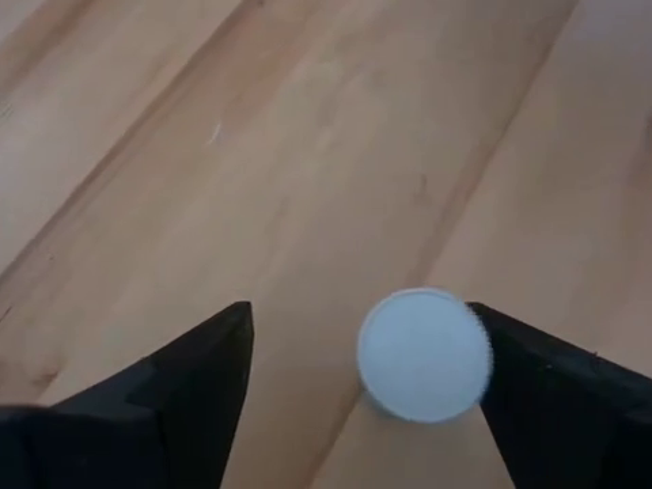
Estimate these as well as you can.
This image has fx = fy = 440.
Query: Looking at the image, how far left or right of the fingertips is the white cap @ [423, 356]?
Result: For the white cap @ [423, 356]: 0.5 inches right.
